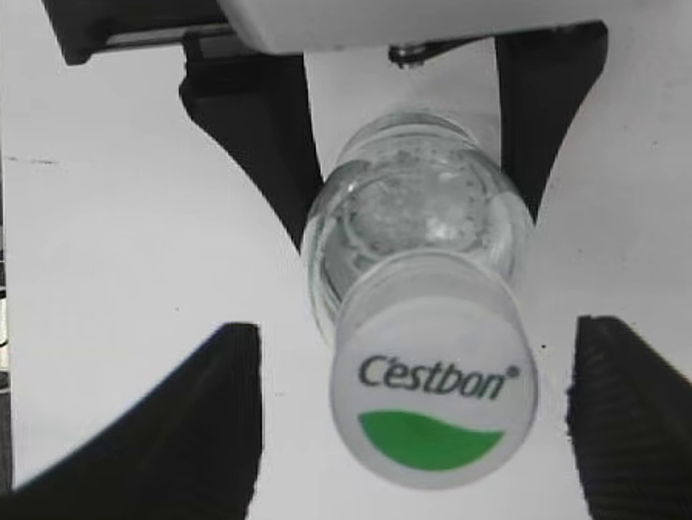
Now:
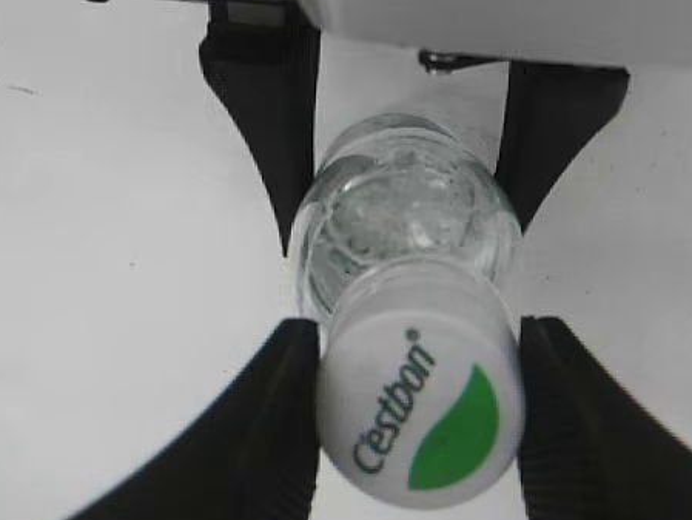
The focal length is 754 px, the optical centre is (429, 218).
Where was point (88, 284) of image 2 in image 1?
[136, 333]
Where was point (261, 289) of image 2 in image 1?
[299, 309]
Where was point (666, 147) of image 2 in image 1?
[674, 97]
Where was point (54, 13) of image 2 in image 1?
[57, 82]
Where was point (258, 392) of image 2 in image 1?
on the gripper
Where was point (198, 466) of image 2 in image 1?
on the gripper
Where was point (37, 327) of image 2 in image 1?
[97, 382]
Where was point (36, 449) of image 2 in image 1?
hidden
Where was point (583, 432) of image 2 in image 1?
on the gripper
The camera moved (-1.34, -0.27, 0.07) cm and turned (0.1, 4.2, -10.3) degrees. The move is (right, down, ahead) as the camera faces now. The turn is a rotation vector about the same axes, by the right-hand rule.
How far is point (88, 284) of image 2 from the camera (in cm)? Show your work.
In image 1: (136, 333)
Lens distortion: small
Corrected for the turn = (136, 333) rotated by (-0.1, -4.2, 10.3) degrees = (54, 277)
Parallax in x = 54 − 88 = -34 px
Pixels from centre = 54 − 429 = -375 px
Depth = (focal length × move right − pixels from centre × move ahead) ÷ parallax = (754 × (-1.34) − (-375) × 0.07) ÷ (-34) = (-1010.36 − (-26.25)) ÷ (-34) = -984.11 ÷ (-34) = 28.9 cm
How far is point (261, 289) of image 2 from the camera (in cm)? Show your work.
In image 1: (299, 309)
Lens distortion: small
Corrected for the turn = (299, 309) rotated by (-0.1, -4.2, 10.3) degrees = (227, 282)
Parallax in x = 227 − 261 = -34 px
Pixels from centre = 227 − 429 = -202 px
Depth = (focal length × move right − pixels from centre × move ahead) ÷ parallax = (754 × (-1.34) − (-202) × 0.07) ÷ (-34) = (-1010.36 − (-14.14)) ÷ (-34) = -996.22 ÷ (-34) = 29.3 cm
